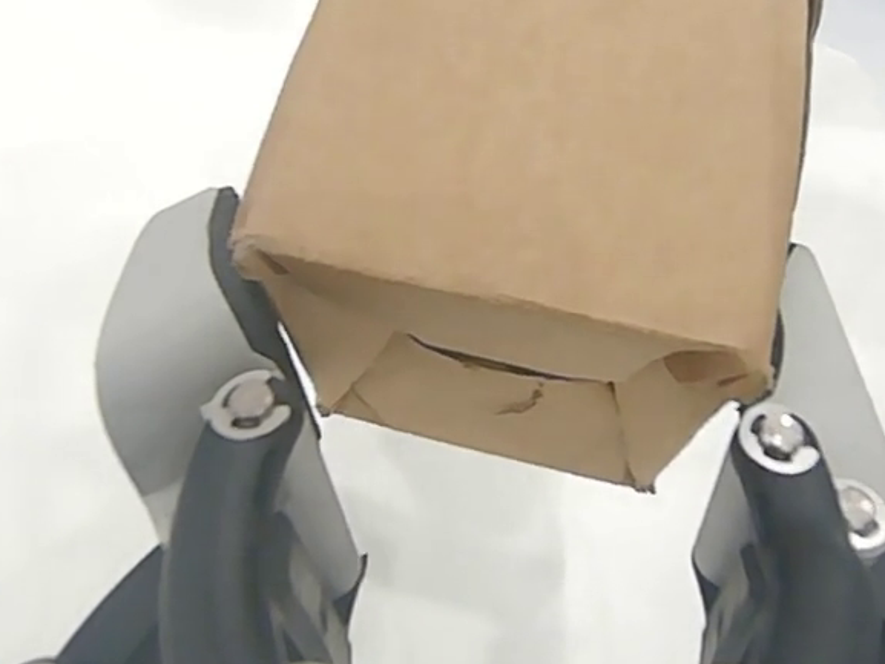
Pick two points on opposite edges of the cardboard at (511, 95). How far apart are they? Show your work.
Real size ≈ 6.6 cm
Edges: (303, 42), (798, 169)
Apparent size = √((798 - 303)² + (169 - 42)²) = 511 px
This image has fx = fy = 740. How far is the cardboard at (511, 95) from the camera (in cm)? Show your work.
Depth = focal length × real size / apparent size = 740 × 6.6 / 511 = 9.6 cm
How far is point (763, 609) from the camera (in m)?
0.07
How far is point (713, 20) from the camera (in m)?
0.10
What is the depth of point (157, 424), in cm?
8.7
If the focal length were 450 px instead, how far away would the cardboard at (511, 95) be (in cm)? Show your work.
Depth = focal length × real size / apparent size = 450 × 6.6 / 511 = 5.8 cm
